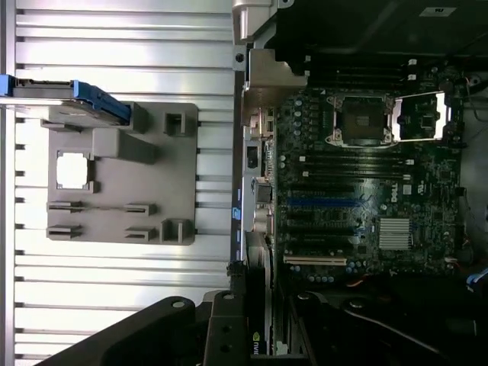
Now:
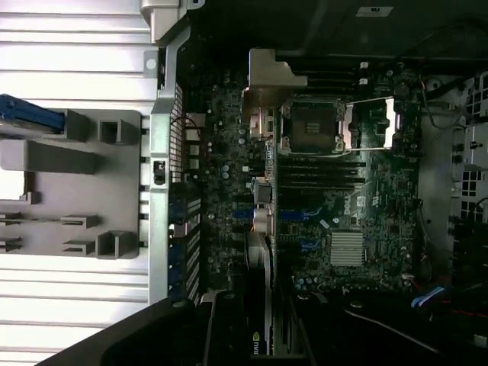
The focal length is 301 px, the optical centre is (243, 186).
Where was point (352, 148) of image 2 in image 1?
[401, 139]
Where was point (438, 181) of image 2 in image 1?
[477, 171]
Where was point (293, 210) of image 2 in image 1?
[343, 198]
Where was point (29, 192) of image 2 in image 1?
[91, 181]
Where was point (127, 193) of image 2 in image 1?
[184, 182]
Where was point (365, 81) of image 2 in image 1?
[414, 77]
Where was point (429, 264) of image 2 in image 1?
[471, 248]
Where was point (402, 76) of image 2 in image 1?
[446, 73]
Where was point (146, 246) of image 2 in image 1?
[202, 233]
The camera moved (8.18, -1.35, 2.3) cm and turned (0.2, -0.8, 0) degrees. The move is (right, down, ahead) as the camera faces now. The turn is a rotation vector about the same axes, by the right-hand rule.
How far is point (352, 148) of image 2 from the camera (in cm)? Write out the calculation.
Match in image 1: (401, 139)
Lens distortion: small
Corrected for the turn = (401, 139) rotated by (-0.2, 0.8, 0) degrees = (406, 140)
Parallax in x = 406 - 352 = 54 px
Pixels from centre = 406 - 243 = 163 px
Depth = (focal length · move right - pixels from centre · move ahead) / parallax = (301 · 8.18 - 163 · 2.3) / 54 = (2462.18 - 374.9) / 54 = 2087.28 / 54 = 38.7 cm
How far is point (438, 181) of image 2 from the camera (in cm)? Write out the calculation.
Match in image 1: (477, 171)
Lens distortion: small
Corrected for the turn = (477, 171) rotated by (-0.2, 0.8, 0) degrees = (484, 172)
Parallax in x = 484 - 438 = 46 px
Pixels from centre = 484 - 243 = 241 px
Depth = (focal length · move right - pixels from centre · move ahead) / parallax = (301 · 8.18 - 241 · 2.3) / 46 = (2462.18 - 554.3) / 46 = 1907.88 / 46 = 41.5 cm
